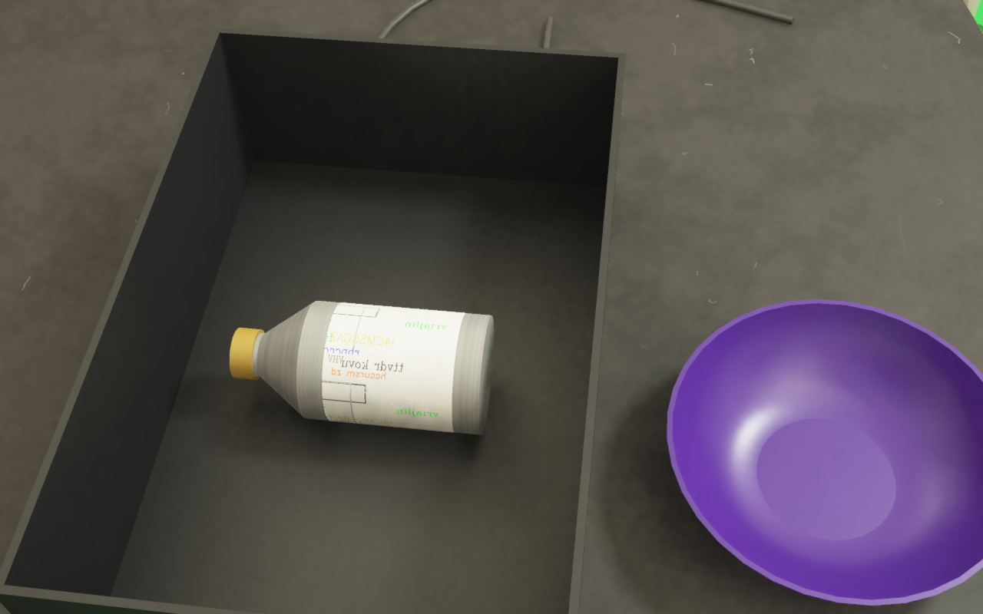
How much distance separates the camera from the bowl at (835,450)?
Options: 18.6 inches | 26.9 inches
26.9 inches
how far away is the bottle at (375,365) from the bowl at (835,450)
Options: 10.7 inches | 17.4 inches
10.7 inches
How far away does pixel (490,299) sit from the point where this was shot?
Options: 51.6 inches | 29.8 inches
29.8 inches
